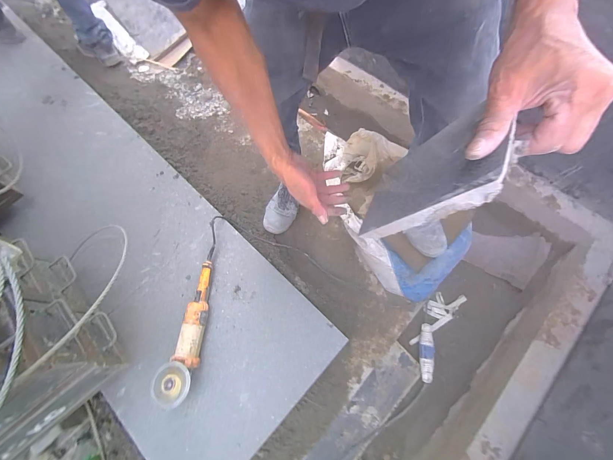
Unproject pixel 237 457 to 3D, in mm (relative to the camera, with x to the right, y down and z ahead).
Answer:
(-186, 611, 743)

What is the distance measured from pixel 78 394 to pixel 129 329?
0.603 ft

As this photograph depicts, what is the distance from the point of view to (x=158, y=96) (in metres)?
1.383

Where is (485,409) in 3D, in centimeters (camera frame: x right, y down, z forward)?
(56.7, 56.7, 88.9)

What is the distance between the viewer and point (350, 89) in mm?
1424

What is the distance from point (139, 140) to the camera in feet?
3.870

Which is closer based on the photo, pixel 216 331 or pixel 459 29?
pixel 459 29

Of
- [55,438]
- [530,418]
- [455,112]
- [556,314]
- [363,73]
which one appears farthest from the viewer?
[363,73]

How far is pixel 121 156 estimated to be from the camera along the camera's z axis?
1.159 m

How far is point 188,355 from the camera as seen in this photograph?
77.1 cm

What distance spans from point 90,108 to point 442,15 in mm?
1493

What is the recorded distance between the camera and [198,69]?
4.797 feet

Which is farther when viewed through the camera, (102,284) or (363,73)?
(363,73)

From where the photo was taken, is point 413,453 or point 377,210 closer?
point 377,210

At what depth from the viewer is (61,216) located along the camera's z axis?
0.957 meters

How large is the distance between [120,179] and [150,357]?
0.726 meters

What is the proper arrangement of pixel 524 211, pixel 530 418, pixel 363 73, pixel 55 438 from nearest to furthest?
pixel 55 438
pixel 530 418
pixel 524 211
pixel 363 73

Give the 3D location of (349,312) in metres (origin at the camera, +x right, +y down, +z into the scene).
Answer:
(0.150, 0.290, 0.974)

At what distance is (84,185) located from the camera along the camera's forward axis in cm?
107.9

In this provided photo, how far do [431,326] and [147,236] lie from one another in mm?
1123

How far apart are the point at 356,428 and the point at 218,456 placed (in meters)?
0.483

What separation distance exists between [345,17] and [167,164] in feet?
3.041

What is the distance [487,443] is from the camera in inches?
31.43
